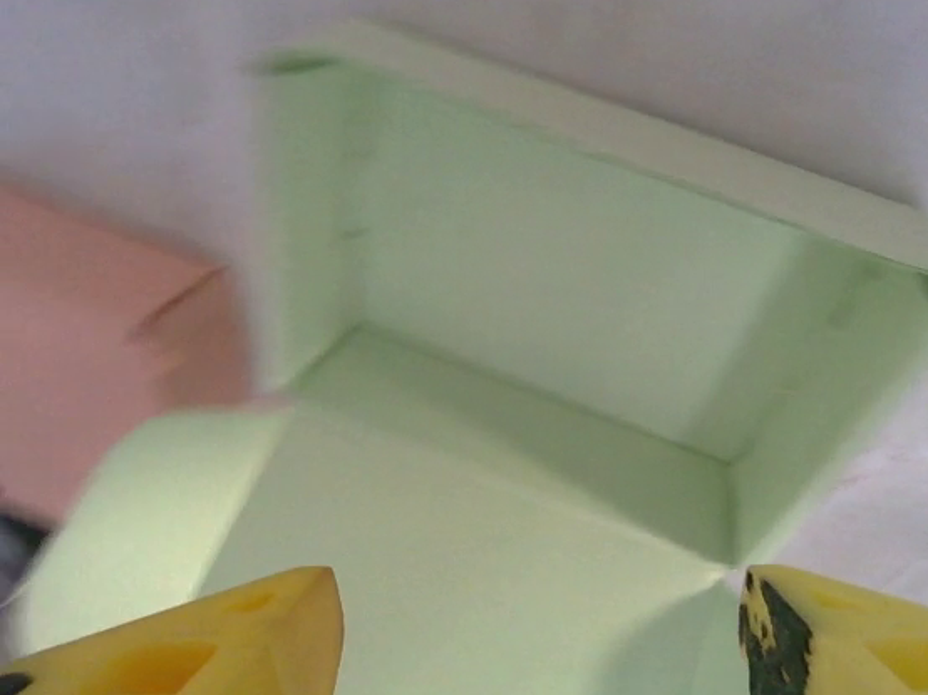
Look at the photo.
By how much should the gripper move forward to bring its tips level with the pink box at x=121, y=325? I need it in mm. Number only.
116
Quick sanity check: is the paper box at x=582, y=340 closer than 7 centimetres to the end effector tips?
no
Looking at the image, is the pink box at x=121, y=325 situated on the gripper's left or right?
left
